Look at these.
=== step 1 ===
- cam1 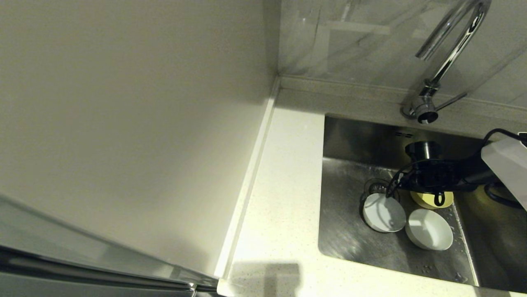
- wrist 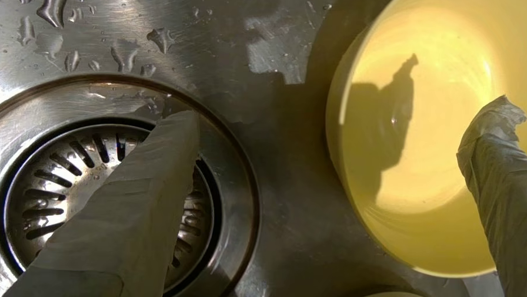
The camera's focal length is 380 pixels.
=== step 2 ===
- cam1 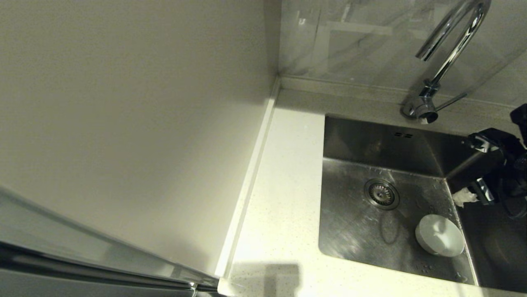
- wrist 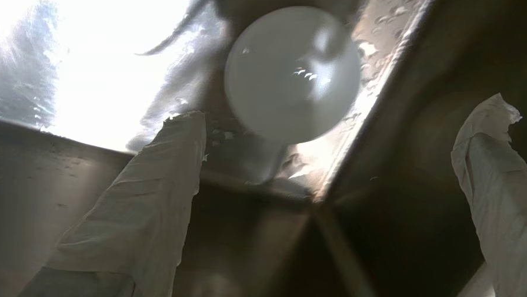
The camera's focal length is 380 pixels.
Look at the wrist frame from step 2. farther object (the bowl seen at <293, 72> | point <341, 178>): point <341, 178>
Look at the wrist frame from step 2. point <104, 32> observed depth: 13 inches
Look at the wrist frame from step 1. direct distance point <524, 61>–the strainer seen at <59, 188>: 8 inches
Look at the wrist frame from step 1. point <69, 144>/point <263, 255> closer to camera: point <69, 144>
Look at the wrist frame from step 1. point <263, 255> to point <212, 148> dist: 2 inches
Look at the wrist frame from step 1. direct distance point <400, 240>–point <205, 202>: 3 inches
